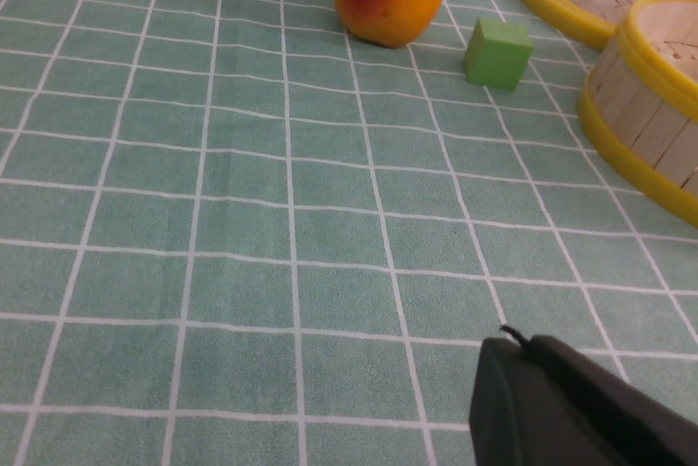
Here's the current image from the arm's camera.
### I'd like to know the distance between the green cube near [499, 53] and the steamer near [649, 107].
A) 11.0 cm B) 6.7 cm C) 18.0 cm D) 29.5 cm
A

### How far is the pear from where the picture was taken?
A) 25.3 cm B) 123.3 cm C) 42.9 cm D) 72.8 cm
C

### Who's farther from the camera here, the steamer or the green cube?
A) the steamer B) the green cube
B

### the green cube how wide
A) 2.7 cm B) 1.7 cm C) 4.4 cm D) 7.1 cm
C

